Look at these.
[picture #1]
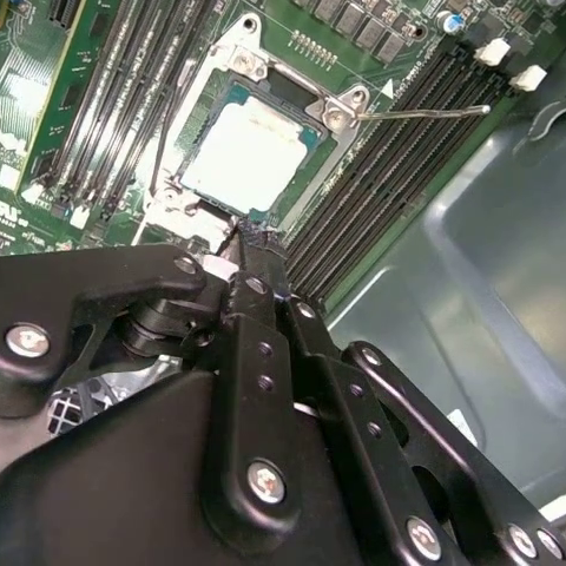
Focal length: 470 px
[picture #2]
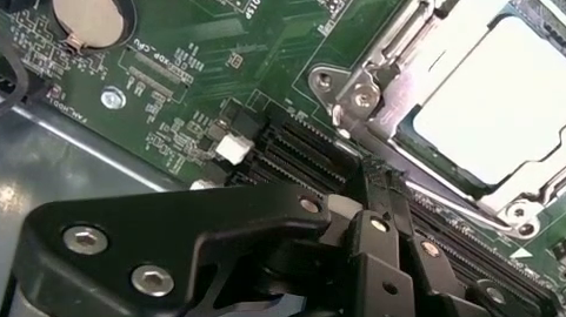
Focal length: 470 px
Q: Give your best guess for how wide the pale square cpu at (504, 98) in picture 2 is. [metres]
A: 0.043
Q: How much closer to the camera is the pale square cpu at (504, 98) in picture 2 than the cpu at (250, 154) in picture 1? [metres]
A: 0.073
